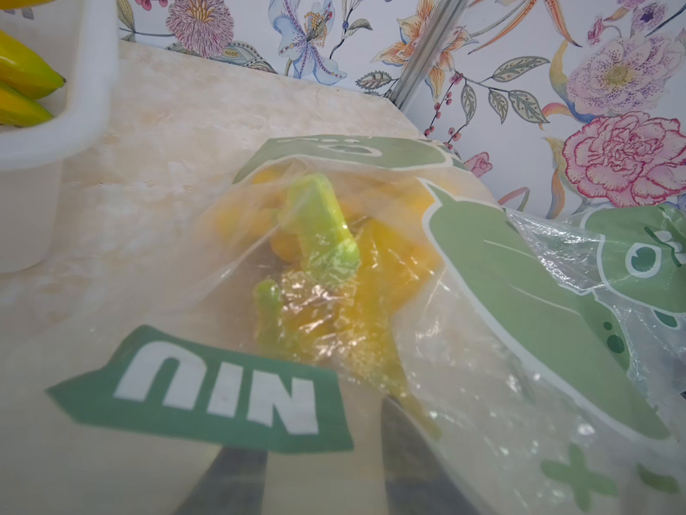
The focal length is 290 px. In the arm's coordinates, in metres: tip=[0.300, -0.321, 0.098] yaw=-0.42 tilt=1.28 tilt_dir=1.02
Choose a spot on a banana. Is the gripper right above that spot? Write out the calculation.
Banana: pixel (19, 110)
Spot straight below the gripper: (257, 467)
Gap right in the picture ≈ -0.195 m
Gap up in the picture ≈ 0.162 m
Picture right, in the arm's axes = (cos(yaw), sin(yaw)) = (cos(-0.42), sin(-0.42)) = (0.913, -0.408)
Picture up, in the arm's axes = (-sin(yaw), cos(yaw)) = (0.408, 0.913)
Move = gap right × picture right + gap up × picture up = -0.195 × (0.913, -0.408) + 0.162 × (0.408, 0.913) = (-0.112, 0.227) m
New position = tip + move = (0.300, -0.321) + (-0.112, 0.227) = (0.188, -0.094) m
Length of the move = √((-0.112)² + 0.227²) = 0.253 m
Lined up (within 0.02 m)? 0.253 ≥ 0.02, so no
